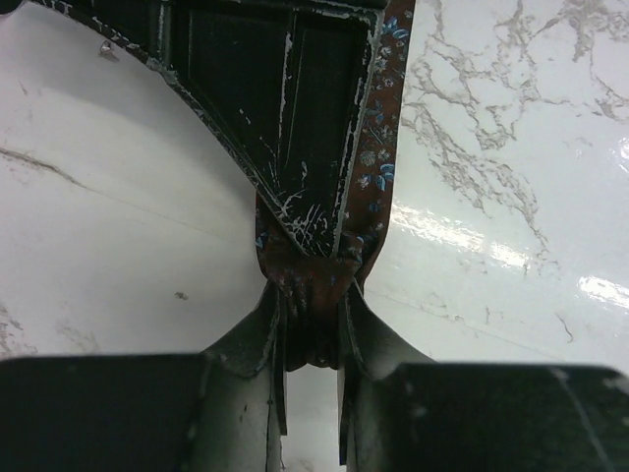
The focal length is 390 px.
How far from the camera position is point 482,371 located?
3.4cm

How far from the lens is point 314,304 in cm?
12.6

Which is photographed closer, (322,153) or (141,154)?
(322,153)

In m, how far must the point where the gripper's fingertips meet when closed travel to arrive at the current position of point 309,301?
0.02

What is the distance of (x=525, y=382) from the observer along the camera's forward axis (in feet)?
0.11

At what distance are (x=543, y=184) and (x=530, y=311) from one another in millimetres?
56

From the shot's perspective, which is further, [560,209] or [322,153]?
[560,209]

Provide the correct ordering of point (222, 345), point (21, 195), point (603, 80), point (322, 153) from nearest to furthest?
point (222, 345) → point (322, 153) → point (21, 195) → point (603, 80)

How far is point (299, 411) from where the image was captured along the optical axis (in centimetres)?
15.5

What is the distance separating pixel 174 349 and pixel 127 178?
2.78 inches

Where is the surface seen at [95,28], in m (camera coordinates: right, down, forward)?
(-0.062, -0.057, 0.105)

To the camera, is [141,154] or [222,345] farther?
[141,154]

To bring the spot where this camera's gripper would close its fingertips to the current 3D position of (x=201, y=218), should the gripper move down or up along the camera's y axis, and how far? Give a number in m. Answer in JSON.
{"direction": "up", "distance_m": 0.026}

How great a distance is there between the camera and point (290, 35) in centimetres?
11.1

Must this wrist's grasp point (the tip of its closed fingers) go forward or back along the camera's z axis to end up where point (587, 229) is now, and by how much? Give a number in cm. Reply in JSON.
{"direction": "forward", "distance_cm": 1.9}

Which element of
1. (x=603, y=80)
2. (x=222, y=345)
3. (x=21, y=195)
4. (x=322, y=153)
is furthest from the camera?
(x=603, y=80)

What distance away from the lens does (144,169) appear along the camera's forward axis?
15.4 centimetres

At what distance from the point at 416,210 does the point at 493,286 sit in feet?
0.15

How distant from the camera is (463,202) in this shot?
0.16 metres

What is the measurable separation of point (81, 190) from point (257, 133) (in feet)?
0.27

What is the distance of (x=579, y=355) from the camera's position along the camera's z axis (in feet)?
0.54

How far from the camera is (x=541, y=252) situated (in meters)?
0.17

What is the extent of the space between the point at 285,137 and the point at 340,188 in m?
0.03

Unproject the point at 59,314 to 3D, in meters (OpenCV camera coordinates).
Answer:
(-0.102, 0.030, 0.149)

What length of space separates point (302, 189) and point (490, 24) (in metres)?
0.12

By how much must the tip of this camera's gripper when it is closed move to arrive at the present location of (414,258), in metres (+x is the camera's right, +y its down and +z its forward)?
(0.041, -0.010, 0.012)

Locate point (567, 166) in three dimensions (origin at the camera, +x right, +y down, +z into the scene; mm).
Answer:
(109, -31, 169)
